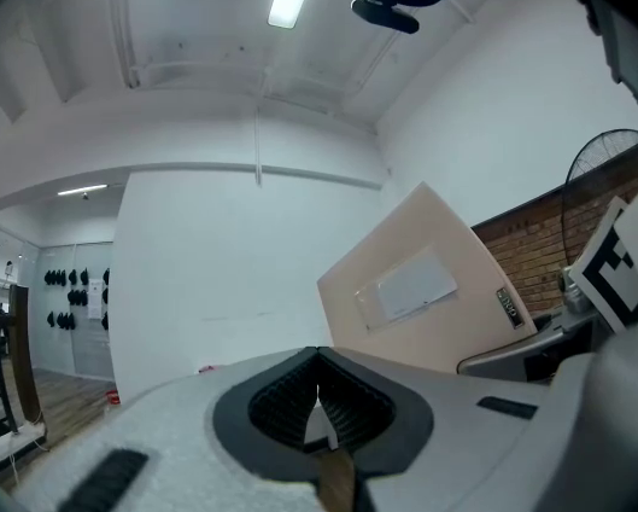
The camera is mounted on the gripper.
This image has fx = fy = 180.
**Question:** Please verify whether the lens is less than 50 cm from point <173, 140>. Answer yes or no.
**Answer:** no

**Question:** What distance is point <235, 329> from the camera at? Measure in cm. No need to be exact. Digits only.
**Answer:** 100

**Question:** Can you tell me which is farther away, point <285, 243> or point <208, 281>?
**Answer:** point <285, 243>

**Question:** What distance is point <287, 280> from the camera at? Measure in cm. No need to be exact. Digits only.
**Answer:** 121

